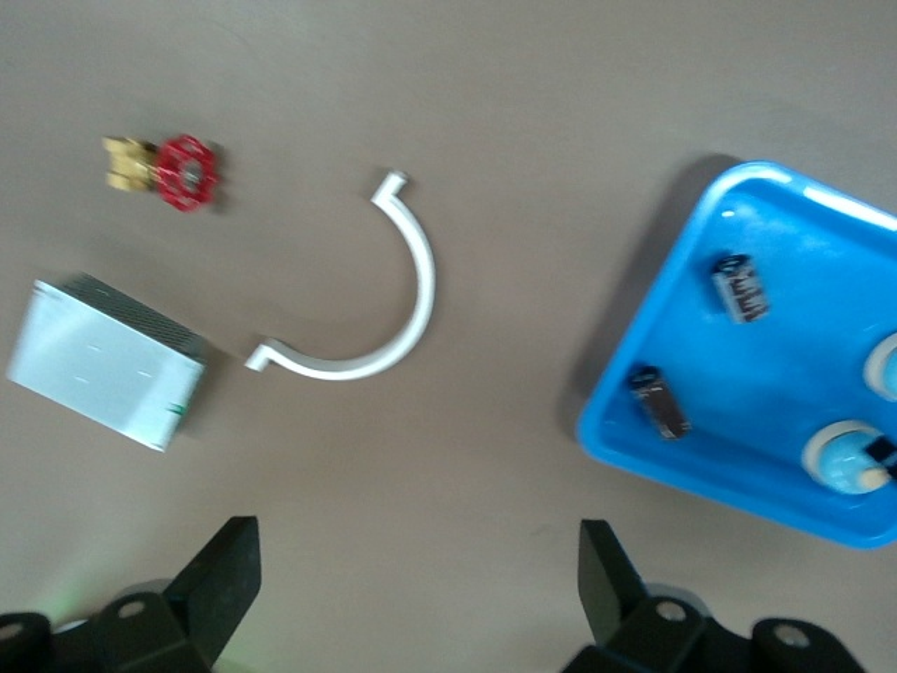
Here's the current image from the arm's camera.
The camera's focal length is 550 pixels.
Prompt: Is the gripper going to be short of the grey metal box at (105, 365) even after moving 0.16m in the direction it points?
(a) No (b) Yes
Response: (b) Yes

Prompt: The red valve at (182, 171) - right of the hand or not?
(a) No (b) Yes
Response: (a) No

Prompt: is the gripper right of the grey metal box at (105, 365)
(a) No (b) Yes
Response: (b) Yes

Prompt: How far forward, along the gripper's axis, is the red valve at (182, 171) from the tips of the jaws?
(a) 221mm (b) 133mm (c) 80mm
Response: (a) 221mm

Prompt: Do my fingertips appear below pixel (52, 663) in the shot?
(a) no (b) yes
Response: (a) no

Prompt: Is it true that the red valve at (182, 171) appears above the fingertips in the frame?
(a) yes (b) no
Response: (a) yes

